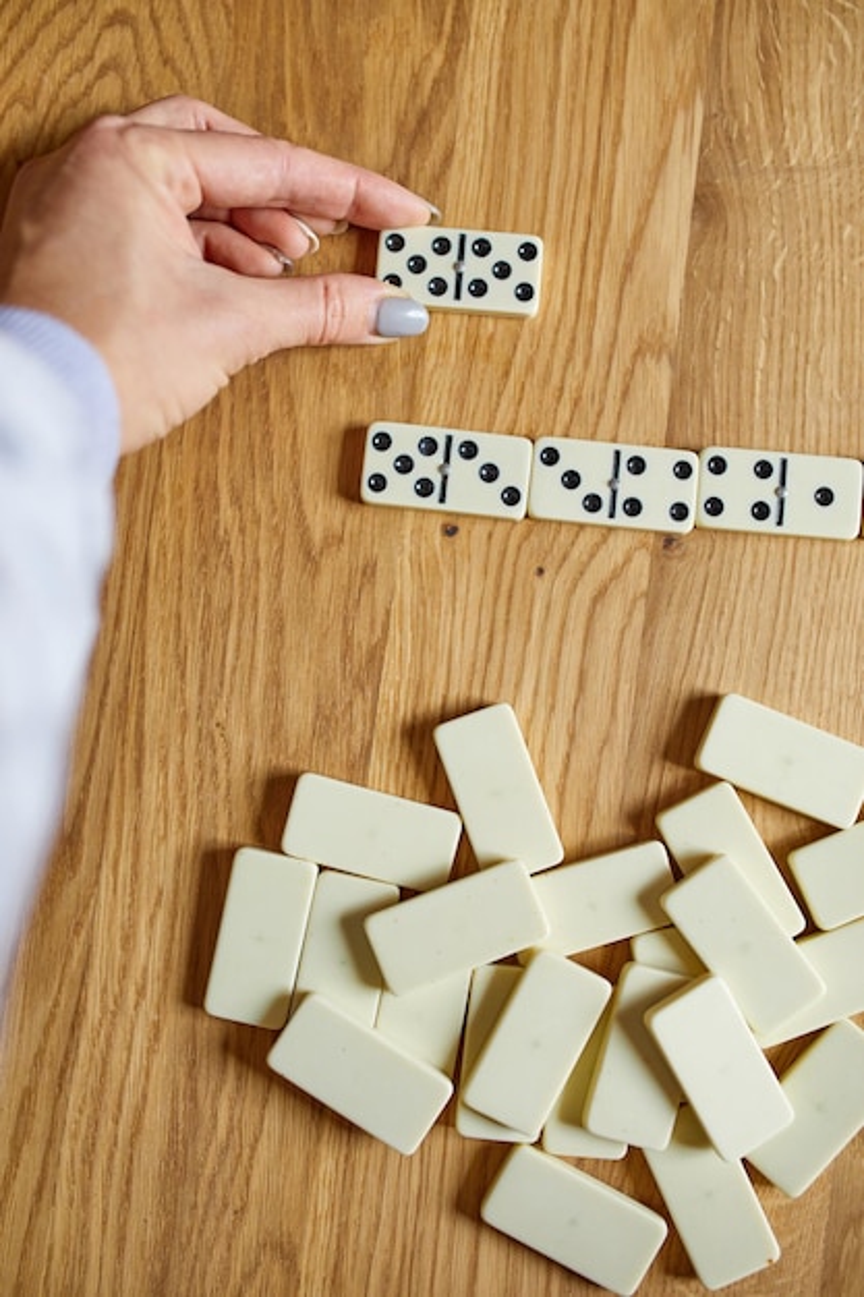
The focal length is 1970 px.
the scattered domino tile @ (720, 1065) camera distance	21 inches
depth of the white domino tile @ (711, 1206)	21 inches
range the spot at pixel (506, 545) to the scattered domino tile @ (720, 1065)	6 inches
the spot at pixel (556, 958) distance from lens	21 inches
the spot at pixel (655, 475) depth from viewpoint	22 inches
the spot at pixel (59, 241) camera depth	20 inches
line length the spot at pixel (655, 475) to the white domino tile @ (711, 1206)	8 inches
